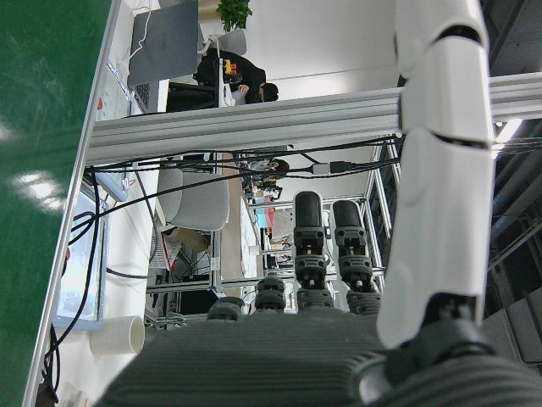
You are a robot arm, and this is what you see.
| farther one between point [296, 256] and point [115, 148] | Point [115, 148] |
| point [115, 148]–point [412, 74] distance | 20.2 inches |
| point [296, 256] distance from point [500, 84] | 18.2 inches |
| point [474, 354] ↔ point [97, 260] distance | 35.6 inches |
